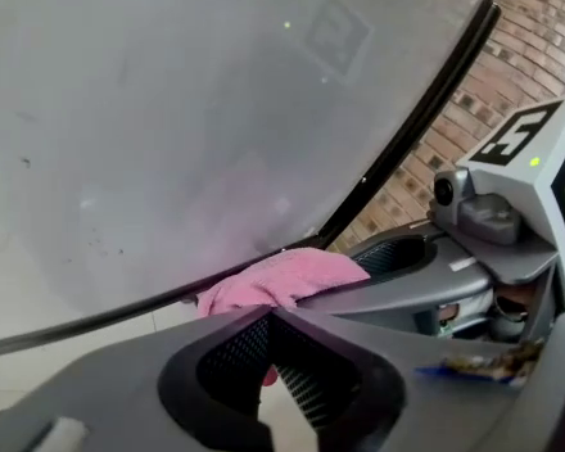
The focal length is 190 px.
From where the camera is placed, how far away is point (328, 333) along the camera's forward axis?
7.5 cm

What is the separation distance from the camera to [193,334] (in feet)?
0.243

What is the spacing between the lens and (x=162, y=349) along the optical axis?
0.061 m

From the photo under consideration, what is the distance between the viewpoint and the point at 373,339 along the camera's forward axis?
0.067 m

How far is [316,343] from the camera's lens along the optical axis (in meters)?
0.072

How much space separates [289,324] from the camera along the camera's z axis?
0.089m

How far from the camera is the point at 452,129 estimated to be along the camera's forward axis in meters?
0.467
